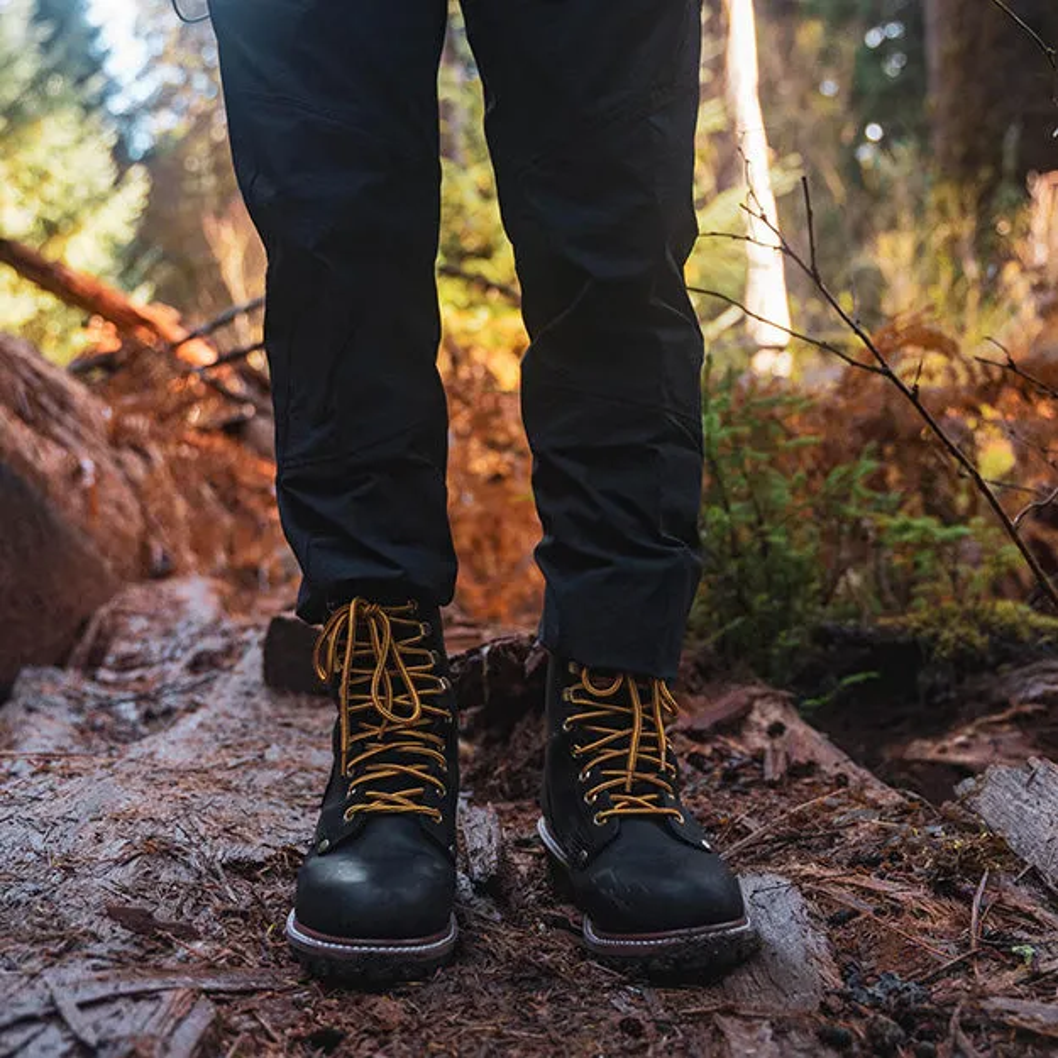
> Looking at this photo, what's the depth of the lug outsole at (x=659, y=947)? In centimetres, please. Number only.
105.9
> How far is the lug outsole at (x=659, y=947) from the black leather boot at (x=381, y=803)? In centimetres, please. Number only.
22.5
> Can you tell how far the black leather boot at (x=381, y=803) is from the camera? In centimetres, please. Number only.
113.1
